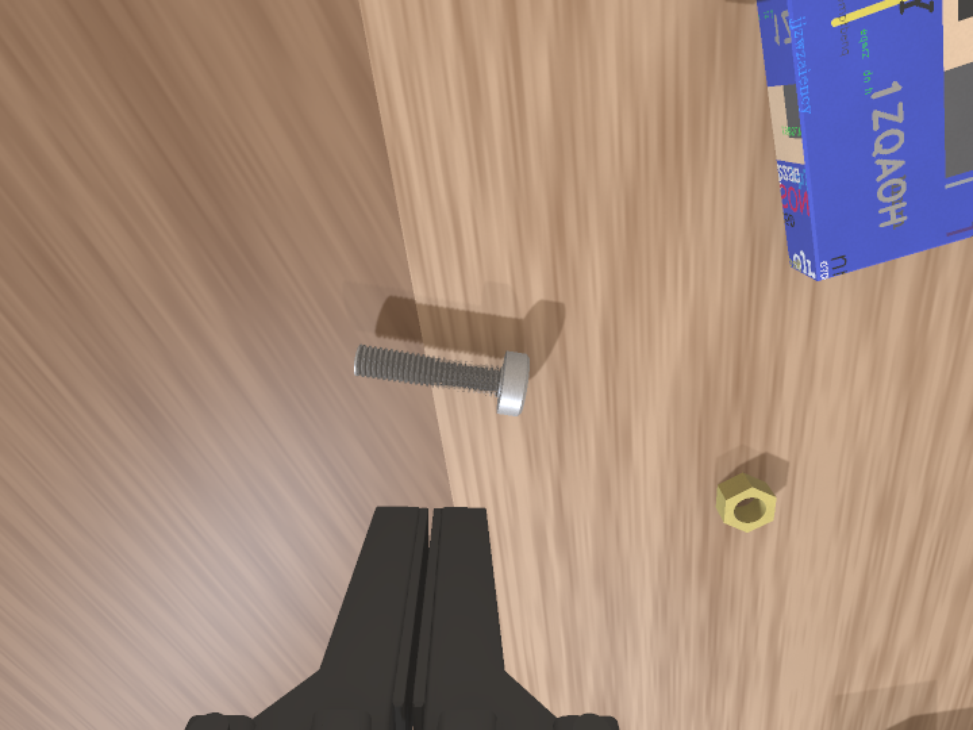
In the wrist camera view, aligning the jaws with the box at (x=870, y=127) takes a move of 4.7 inches right and 2.9 inches up.
In the wrist camera view, aligning the jaws with the surface at (x=780, y=162) takes a move of 4.1 inches right and 2.5 inches up.
In the wrist camera view, aligning the jaws with the surface at (x=606, y=625) takes a move of 2.7 inches right and 5.6 inches down.
From the fingertips, the distance to the nut comes to 6.7 inches.
I need to move sideways to line up with the surface at (x=161, y=398), and the move is 4.6 inches left.
The forward distance from the fingertips along the approach axis to the box is 3.1 inches.
